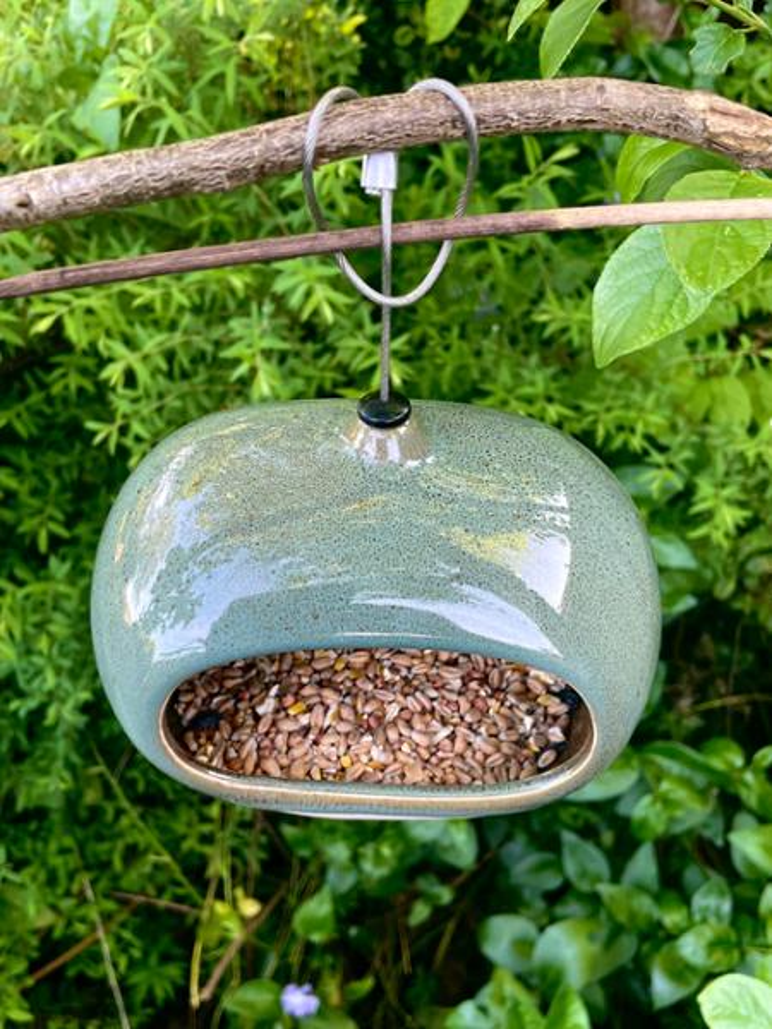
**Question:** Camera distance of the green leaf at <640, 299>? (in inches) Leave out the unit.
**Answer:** 25.6

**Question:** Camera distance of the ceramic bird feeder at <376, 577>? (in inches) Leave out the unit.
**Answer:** 23.5

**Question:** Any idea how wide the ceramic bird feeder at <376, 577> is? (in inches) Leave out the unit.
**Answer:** 6.8

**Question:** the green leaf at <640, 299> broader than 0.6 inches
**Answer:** yes

